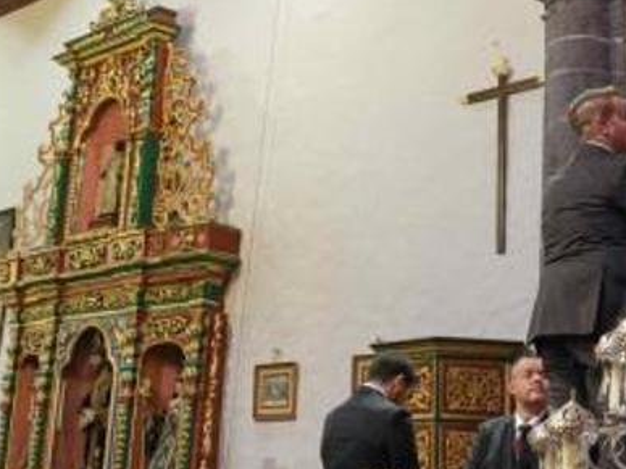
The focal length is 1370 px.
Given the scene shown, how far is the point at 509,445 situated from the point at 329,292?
5.00 meters

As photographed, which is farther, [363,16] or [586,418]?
[363,16]

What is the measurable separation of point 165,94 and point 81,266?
66.8 inches

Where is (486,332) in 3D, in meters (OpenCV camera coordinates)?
(1.11, 0.63, 8.80)

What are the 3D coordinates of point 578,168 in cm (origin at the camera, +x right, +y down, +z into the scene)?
(91, -23, 469)

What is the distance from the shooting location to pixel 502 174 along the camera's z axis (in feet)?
29.0

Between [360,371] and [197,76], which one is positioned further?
[197,76]

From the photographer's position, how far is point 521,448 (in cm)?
514

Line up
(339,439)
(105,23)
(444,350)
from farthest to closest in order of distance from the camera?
(105,23) → (444,350) → (339,439)

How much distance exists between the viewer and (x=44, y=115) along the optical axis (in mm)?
13817

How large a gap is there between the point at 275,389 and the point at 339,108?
86.0 inches

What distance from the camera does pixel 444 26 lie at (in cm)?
967

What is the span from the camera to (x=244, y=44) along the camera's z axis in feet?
37.9

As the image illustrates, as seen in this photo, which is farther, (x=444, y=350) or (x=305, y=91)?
(x=305, y=91)

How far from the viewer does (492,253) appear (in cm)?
893

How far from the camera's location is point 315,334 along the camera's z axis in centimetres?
1023

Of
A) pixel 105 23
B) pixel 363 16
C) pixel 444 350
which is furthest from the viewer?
pixel 105 23

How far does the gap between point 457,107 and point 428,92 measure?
1.10 ft

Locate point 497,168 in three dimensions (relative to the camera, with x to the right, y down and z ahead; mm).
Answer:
(1200, -431, 8885)

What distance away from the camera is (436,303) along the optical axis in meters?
9.23

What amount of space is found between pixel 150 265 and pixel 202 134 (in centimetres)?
124

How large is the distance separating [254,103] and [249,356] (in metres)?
2.11

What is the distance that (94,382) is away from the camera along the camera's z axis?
12105 millimetres
